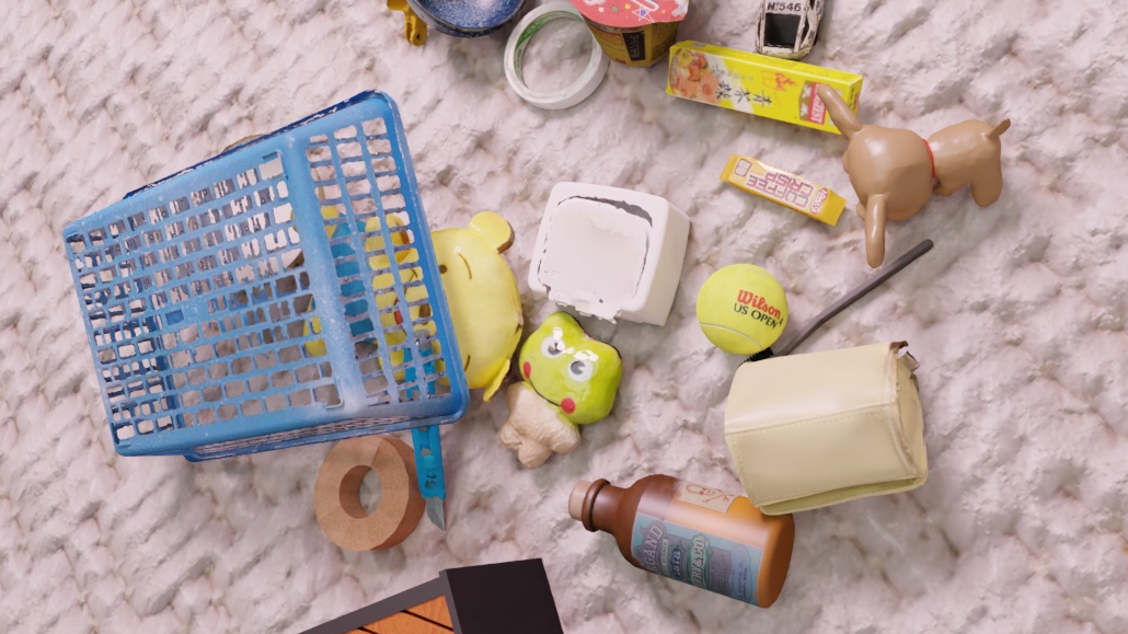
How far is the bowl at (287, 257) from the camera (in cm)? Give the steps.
Opposite edges: (256, 134), (282, 265)
Real span ≈ 12.2 cm
Span in the image = √((282 − 256)² + (265 − 134)²) = 134 px
Focal length ≈ 1000 px
Depth = focal length × real span / span in the image = 1000 × 12.2 / 134 = 91.0 cm
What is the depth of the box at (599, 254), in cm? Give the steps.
Opposite edges: (537, 233), (682, 269)
Real span ≈ 11.3 cm
Span in the image = √((682 − 537)² + (269 − 233)²) = 149 px
Depth = focal length × real span / span in the image = 1000 × 11.3 / 149 = 75.8 cm
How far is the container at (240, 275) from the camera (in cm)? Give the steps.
Opposite edges: (86, 334), (433, 247)
Real span ≈ 28.6 cm
Span in the image = √((433 − 86)² + (334 − 247)²) = 358 px
Depth = focal length × real span / span in the image = 1000 × 28.6 / 358 = 79.9 cm
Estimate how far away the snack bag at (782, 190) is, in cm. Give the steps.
Opposite edges: (726, 165), (842, 211)
Real span ≈ 9.4 cm
Span in the image = √((842 − 726)² + (211 − 165)²) = 125 px
Depth = focal length × real span / span in the image = 1000 × 9.4 / 125 = 75.2 cm
